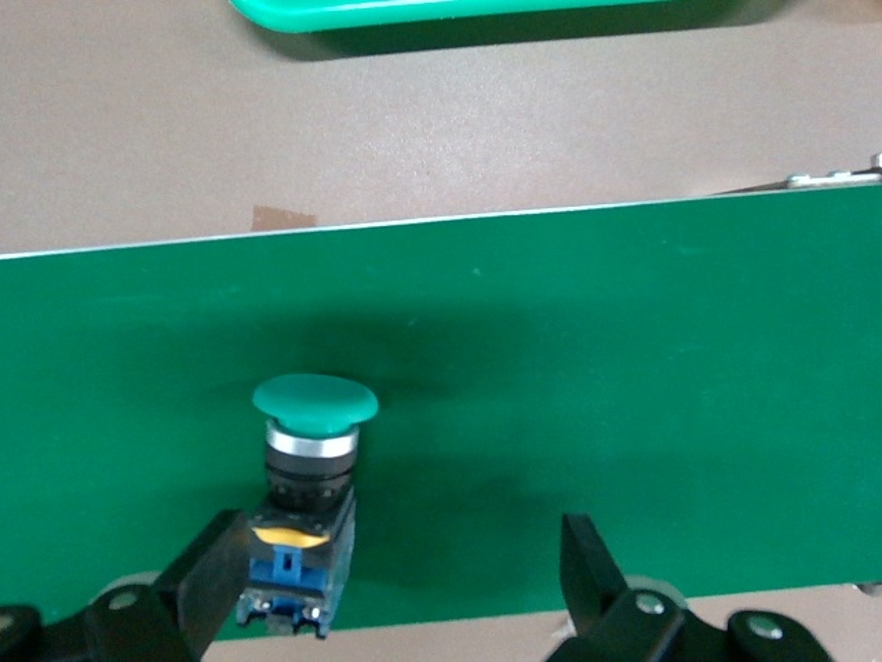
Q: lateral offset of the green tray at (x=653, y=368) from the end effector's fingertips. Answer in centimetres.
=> It comes to 8.4 cm right.
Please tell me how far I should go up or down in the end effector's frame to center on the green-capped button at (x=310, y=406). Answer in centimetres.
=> Move the gripper 3.6 cm up.
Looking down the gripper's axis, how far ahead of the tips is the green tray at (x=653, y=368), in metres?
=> That'd be 0.027 m.
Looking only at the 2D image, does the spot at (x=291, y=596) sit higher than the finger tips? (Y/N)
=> N.
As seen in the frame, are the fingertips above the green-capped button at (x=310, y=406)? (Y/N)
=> N.
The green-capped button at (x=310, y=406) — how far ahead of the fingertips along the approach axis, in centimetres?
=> About 1.0 cm along the axis.
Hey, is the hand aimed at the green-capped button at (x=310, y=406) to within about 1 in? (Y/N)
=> N
